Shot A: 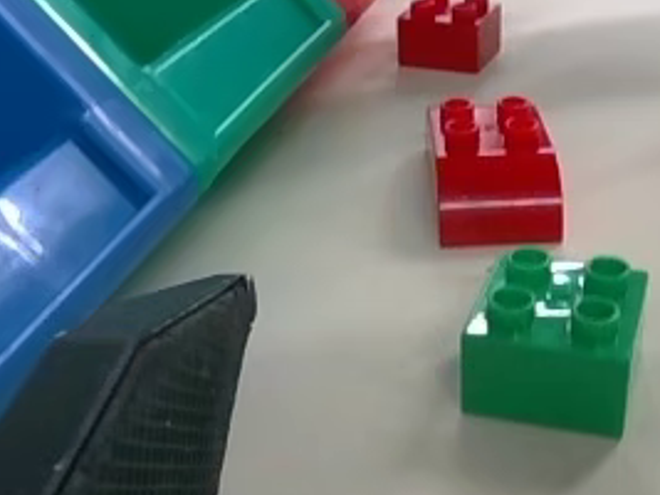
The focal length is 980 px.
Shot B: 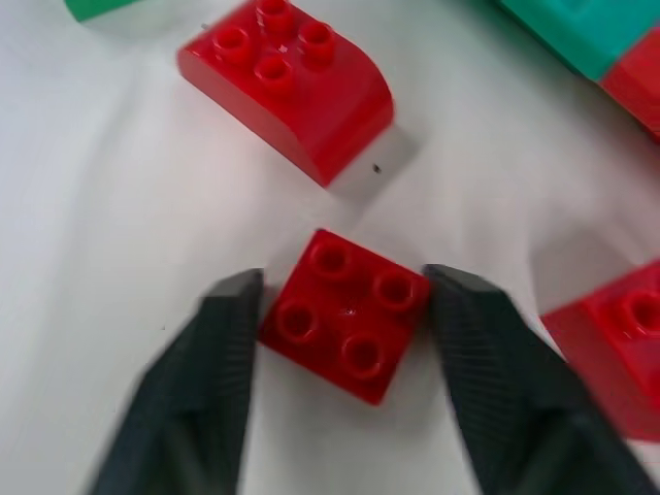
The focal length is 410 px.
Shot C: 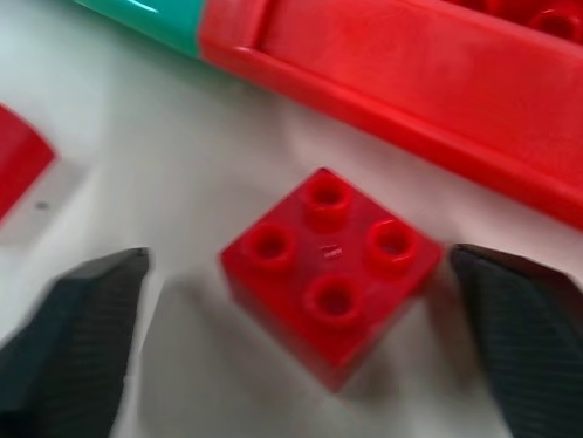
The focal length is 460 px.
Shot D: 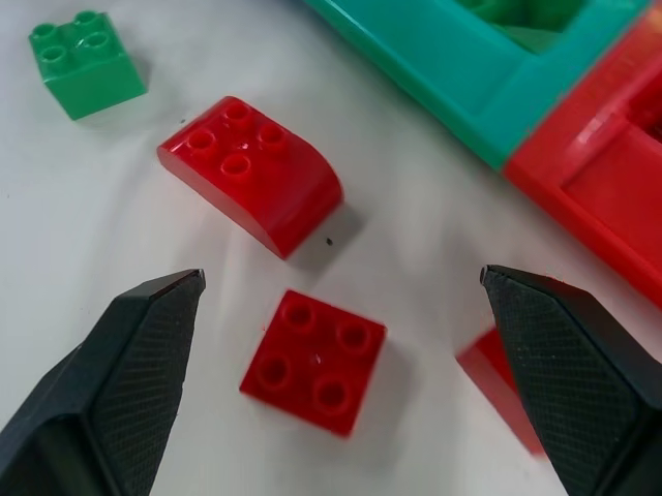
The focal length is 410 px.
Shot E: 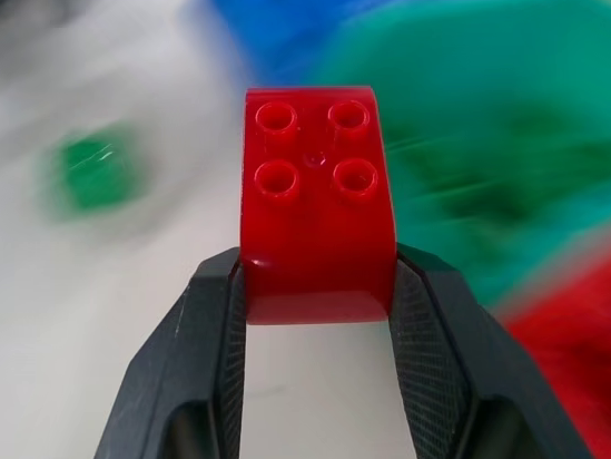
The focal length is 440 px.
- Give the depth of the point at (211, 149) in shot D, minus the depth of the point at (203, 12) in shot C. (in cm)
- 3.7 cm
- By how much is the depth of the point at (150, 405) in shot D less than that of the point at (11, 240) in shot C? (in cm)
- 4.5 cm
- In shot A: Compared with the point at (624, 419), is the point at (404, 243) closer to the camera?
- no
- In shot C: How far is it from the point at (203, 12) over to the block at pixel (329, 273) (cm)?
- 5.8 cm
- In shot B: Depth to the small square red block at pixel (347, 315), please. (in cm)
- 9.2 cm
